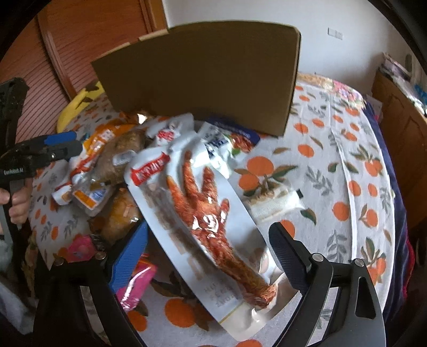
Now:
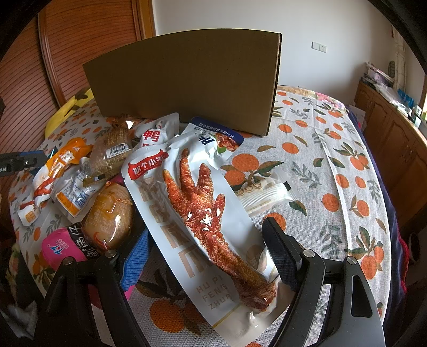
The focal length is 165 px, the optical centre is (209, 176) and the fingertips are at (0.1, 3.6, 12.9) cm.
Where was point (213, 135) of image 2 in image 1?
[227, 136]
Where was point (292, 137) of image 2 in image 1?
[308, 138]
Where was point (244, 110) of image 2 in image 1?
[260, 111]
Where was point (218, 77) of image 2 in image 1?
[233, 75]
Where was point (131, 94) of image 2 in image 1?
[143, 91]
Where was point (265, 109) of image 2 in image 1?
[283, 109]
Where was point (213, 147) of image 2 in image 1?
[226, 149]
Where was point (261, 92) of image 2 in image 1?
[278, 92]
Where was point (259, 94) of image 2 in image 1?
[276, 95]
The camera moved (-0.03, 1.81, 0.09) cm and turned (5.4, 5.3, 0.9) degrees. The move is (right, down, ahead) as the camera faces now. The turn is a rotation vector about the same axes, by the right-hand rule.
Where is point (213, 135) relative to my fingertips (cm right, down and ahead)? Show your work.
Same point in image 1: (227, 136)
Lens distortion: small
Corrected for the turn = (227, 136) rotated by (-5.4, -5.3, -0.9) degrees = (211, 152)
Disparity in y = 152 - 135 = 17 px
Pixels from centre = 152 - 176 = -24 px
Depth = (focal length * move down - pixels from centre * move ahead) / disparity = (165 * 1.81 - (-24) * 0.09) / 17 = (298.65 - (-2.16)) / 17 = 300.81 / 17 = 17.7 cm
Right of the camera = (x - centre x) * depth / focal length = (213 - 209) * 17.7 / 165 = 0.4 cm
Down from the camera = (y - centre y) * depth / focal length = (135 - 176) * 17.7 / 165 = -4.4 cm
Offset = (right, down, depth) - fingertips = (0.4, -4.4, 17.7) - (0.1, 3.6, 12.9) = (0.3, -8.0, 4.8) cm
Between the fingers? no
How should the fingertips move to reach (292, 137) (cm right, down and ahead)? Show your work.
Same point in image 1: (308, 138)
Lens distortion: noticeable, but triangulation still works here
Corrected for the turn = (308, 138) rotated by (-5.4, -5.3, -0.9) degrees = (286, 154)
Disparity in y = 154 - 137 = 17 px
Pixels from centre = 154 - 176 = -22 px
Depth = (focal length * move down - pixels from centre * move ahead) / disparity = (165 * 1.81 - (-22) * 0.09) / 17 = (298.65 - (-1.98)) / 17 = 300.63 / 17 = 17.7 cm
Right of the camera ≈ 10.0 cm
Down from the camera ≈ -4.7 cm
Offset = (right, down, depth) - fingertips = (10.0, -4.7, 17.7) - (0.1, 3.6, 12.9) = (9.9, -8.3, 4.8) cm
Between the fingers? no
